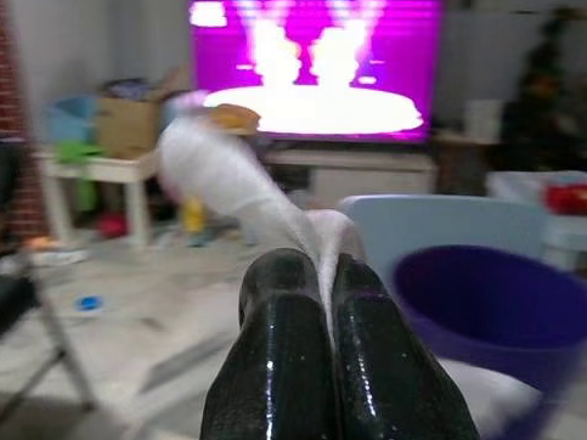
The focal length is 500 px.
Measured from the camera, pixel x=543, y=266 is 787 mm away.
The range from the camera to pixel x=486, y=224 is 880 mm.
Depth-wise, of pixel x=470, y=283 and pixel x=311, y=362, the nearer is pixel x=311, y=362.
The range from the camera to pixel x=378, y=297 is 76 mm.
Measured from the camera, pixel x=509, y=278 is 812 mm away.
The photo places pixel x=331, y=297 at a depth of 82 mm.
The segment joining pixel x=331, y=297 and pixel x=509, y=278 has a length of 811 mm.
